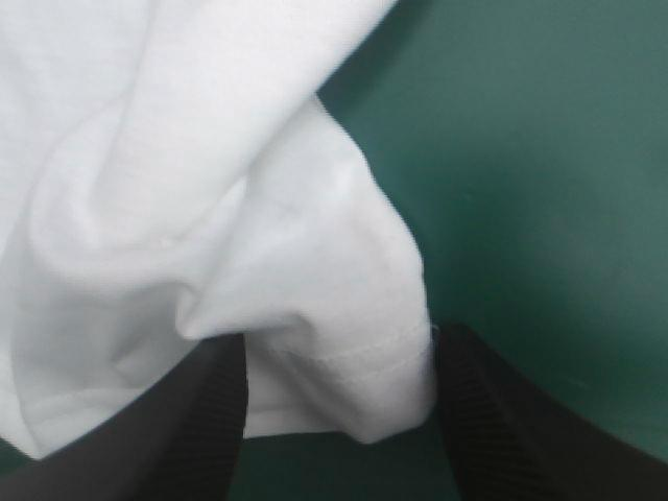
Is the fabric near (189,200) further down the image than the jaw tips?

No.

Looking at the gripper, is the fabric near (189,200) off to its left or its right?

Left.

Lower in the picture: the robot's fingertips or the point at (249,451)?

The point at (249,451).

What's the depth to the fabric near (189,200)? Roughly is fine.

5 inches.

